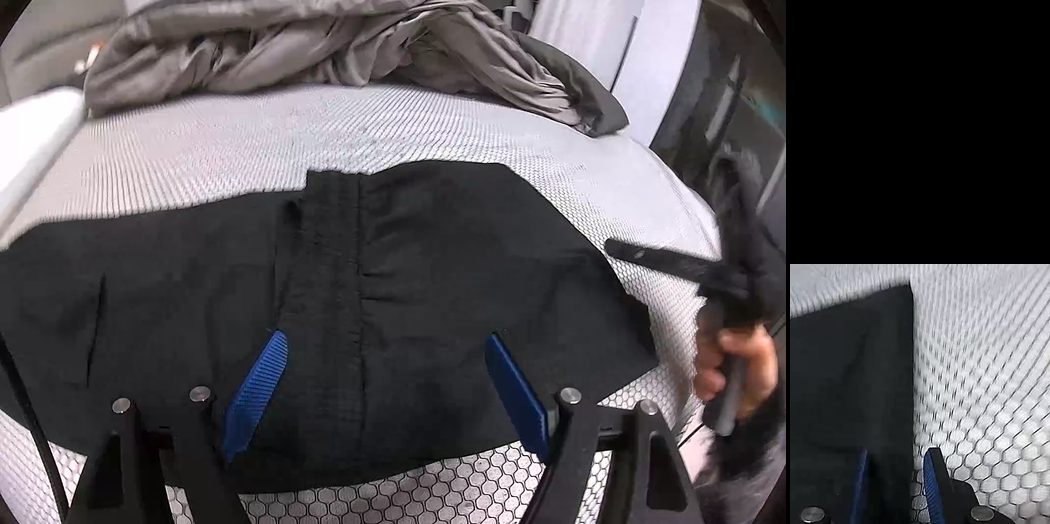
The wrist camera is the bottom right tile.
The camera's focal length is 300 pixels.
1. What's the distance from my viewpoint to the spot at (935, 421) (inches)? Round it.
6 in.
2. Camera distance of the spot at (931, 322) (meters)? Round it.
0.21 m.
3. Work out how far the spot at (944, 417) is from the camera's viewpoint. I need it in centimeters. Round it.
16 cm.
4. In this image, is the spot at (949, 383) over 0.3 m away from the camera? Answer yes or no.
No.
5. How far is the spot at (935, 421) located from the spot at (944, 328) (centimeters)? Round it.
7 cm.
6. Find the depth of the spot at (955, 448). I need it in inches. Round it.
6 in.
